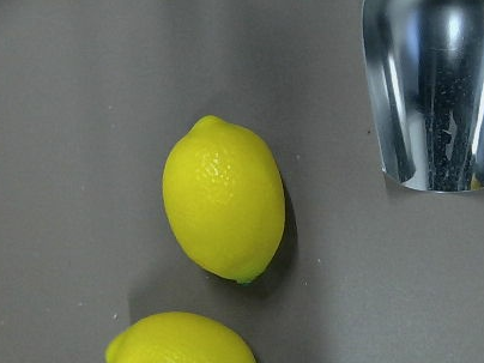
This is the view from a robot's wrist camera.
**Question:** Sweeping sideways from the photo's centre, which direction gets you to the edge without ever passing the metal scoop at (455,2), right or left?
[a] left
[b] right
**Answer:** a

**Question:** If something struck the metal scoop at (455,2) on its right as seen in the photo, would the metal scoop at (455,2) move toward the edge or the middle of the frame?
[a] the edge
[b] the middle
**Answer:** b

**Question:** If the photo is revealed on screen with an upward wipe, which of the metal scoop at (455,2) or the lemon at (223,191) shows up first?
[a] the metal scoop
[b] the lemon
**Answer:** b

